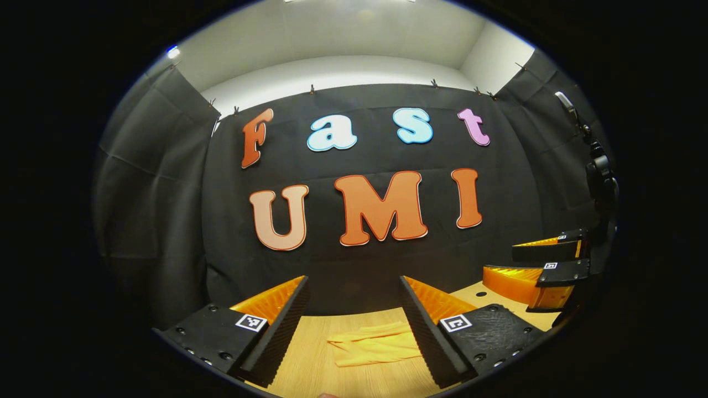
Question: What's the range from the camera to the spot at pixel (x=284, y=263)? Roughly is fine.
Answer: I'd say 727 millimeters.

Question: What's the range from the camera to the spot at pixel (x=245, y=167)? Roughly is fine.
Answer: I'd say 784 millimeters.

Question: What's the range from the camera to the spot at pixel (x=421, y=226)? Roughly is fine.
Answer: I'd say 743 millimeters.

